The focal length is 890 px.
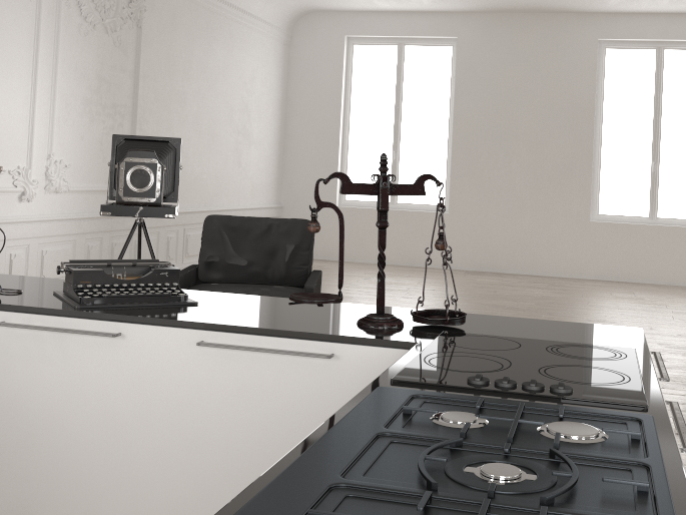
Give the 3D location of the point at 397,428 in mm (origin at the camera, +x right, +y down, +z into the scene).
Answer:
(90, 279, 1500)

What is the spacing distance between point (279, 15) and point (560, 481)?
40.3 feet

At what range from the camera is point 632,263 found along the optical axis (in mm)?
12389

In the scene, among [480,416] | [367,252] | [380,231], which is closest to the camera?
[480,416]

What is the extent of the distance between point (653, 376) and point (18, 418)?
1738 mm

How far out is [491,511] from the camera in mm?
1146

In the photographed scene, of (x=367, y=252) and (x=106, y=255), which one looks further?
(x=367, y=252)

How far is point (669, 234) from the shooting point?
40.1 feet

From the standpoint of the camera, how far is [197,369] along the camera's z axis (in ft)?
8.07

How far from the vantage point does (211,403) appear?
245 cm

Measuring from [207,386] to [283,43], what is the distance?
37.6 ft

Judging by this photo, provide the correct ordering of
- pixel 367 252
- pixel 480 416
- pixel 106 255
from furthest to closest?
pixel 367 252, pixel 106 255, pixel 480 416

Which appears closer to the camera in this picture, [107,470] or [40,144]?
[107,470]

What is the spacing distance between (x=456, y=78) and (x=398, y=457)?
39.4ft

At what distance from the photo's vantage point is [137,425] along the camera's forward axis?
2.52 metres

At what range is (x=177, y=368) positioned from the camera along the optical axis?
2476 mm

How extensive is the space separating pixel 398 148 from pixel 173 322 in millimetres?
11113

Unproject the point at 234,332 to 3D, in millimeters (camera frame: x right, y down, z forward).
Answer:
(-289, 197, 2442)

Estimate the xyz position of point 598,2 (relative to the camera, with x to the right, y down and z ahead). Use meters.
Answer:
(3.45, -3.43, 11.51)

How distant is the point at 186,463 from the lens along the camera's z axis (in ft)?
8.16

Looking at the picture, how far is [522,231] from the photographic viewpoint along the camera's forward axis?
42.0 feet

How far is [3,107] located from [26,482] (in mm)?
5449

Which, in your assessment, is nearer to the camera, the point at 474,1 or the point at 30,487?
the point at 30,487
